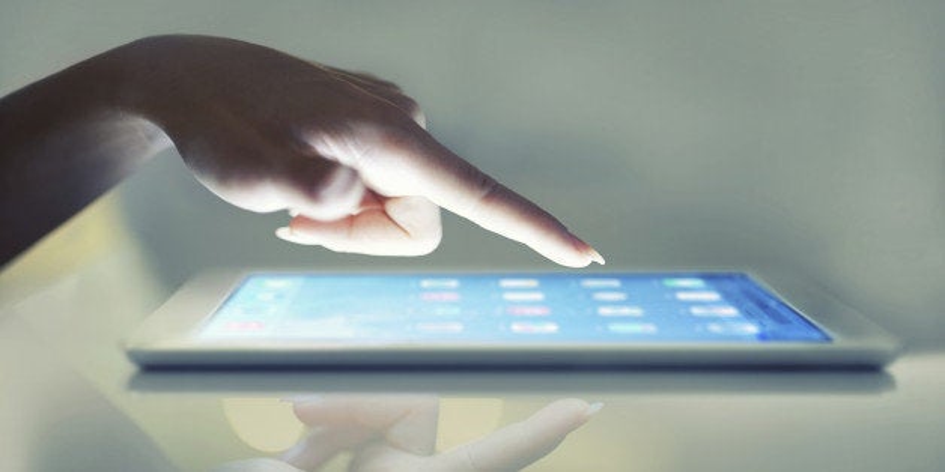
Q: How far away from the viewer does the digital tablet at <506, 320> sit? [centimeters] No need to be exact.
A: 42
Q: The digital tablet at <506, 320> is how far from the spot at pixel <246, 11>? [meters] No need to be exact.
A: 0.18
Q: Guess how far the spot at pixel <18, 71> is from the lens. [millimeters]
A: 530
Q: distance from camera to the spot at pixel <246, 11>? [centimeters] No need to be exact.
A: 51
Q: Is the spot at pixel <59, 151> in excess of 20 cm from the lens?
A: yes
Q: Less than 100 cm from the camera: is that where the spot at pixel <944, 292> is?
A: yes
